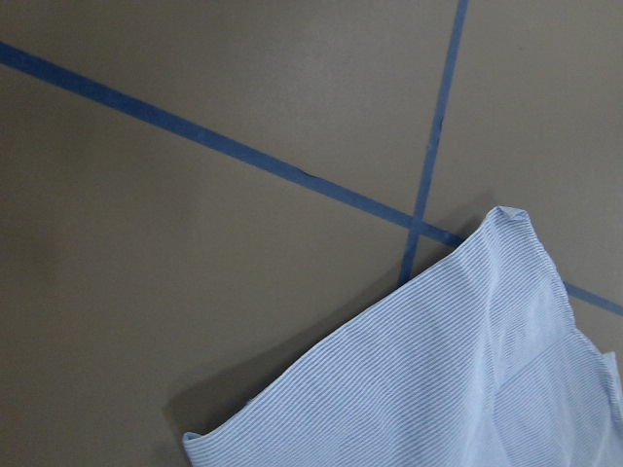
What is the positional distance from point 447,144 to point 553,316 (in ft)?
0.566

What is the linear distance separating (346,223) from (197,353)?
0.394ft

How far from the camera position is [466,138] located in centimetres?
35.1

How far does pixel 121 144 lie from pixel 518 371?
0.328 meters

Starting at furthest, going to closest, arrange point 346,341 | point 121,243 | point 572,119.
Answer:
1. point 572,119
2. point 346,341
3. point 121,243

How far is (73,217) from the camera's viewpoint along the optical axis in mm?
223

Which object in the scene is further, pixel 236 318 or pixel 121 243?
pixel 236 318

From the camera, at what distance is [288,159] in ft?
0.904

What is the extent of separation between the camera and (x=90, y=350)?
22.6 centimetres

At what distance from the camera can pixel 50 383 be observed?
0.218 m

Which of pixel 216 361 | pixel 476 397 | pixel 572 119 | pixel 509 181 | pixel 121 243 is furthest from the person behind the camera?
pixel 572 119

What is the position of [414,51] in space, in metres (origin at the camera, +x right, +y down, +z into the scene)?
(0.074, -0.134, 0.328)

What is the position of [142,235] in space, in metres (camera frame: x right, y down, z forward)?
(-0.089, 0.000, 0.238)

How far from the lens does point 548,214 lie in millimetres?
400

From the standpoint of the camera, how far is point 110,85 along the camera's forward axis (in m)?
0.233

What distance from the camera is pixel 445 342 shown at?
30.9cm

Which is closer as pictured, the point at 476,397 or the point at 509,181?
the point at 476,397

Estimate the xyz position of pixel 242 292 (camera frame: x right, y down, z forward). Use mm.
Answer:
(-40, 33, 264)

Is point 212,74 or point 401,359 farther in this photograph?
point 401,359

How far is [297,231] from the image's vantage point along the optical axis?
0.904 ft

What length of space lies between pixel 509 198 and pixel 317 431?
0.794 ft

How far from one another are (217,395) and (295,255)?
92mm

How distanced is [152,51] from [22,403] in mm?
188
